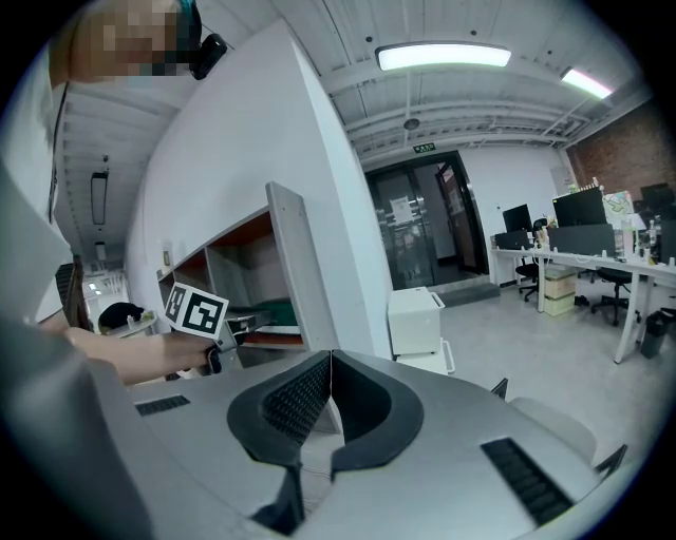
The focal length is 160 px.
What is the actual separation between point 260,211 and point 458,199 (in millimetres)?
3306

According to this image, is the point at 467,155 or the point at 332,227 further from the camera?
the point at 467,155

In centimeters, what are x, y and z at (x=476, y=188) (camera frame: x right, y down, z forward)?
(237.9, -137.4, 205.3)

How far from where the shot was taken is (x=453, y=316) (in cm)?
187.7

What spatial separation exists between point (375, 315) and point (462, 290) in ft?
9.006

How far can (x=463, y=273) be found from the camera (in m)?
2.542

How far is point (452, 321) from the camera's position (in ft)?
5.860

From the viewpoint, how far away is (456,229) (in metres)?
2.487

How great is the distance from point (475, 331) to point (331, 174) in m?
2.122

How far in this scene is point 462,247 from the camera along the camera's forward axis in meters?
2.502

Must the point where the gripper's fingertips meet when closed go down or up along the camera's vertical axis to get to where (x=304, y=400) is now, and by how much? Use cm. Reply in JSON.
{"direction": "down", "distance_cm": 2.1}

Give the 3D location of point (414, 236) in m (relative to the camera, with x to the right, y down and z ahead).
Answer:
(1.356, -0.558, 2.648)

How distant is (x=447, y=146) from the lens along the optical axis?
2.069m

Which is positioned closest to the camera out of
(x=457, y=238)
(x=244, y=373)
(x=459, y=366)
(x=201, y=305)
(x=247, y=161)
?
(x=244, y=373)

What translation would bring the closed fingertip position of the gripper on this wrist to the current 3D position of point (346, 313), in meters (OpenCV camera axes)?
(0.029, 0.064, 0.291)

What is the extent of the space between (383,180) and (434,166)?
1060mm

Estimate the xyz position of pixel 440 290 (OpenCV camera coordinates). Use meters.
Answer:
(1.778, 0.390, 2.471)

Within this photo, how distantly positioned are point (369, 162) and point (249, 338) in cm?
290.6

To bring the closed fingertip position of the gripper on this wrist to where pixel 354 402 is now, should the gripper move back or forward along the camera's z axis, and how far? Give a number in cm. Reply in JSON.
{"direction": "back", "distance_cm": 3.0}

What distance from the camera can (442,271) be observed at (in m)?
2.665

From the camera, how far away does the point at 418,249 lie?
2656 mm

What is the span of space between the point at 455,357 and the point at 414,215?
2280 millimetres

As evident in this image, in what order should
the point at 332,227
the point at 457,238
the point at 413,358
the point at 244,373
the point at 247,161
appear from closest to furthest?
the point at 244,373
the point at 332,227
the point at 247,161
the point at 413,358
the point at 457,238

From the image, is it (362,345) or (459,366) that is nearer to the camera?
(362,345)

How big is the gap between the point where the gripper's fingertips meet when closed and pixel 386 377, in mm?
49

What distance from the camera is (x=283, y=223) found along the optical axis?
0.959 ft

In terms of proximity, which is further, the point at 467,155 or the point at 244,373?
the point at 467,155
